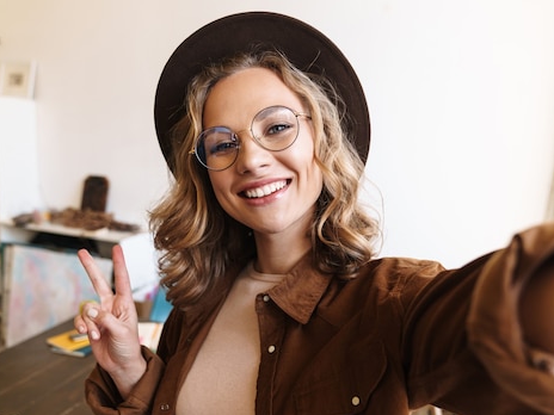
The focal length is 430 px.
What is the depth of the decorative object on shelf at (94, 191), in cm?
376.4
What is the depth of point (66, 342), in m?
2.041
